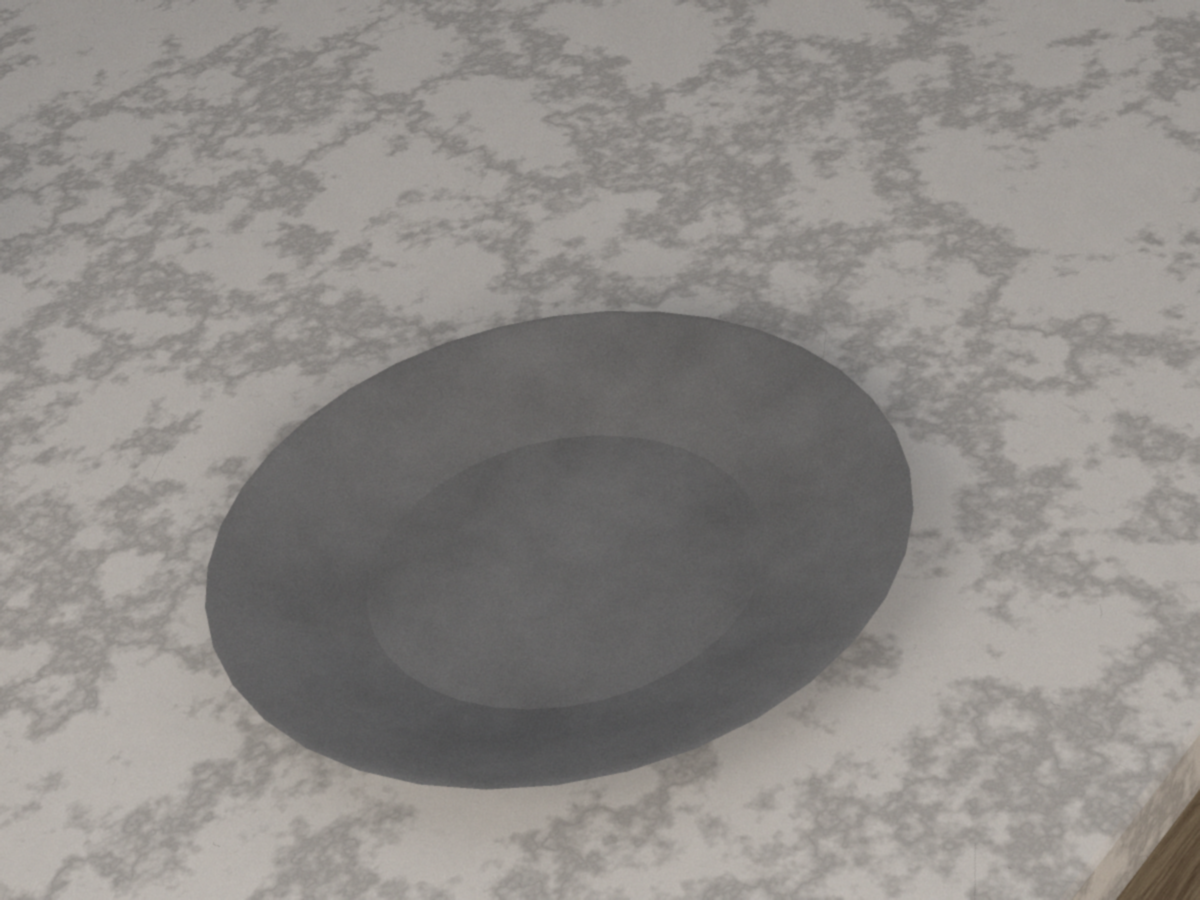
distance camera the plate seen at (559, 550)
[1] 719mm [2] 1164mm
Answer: [1]
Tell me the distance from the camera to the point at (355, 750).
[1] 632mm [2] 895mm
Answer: [1]
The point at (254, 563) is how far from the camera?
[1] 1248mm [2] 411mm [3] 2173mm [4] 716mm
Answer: [4]
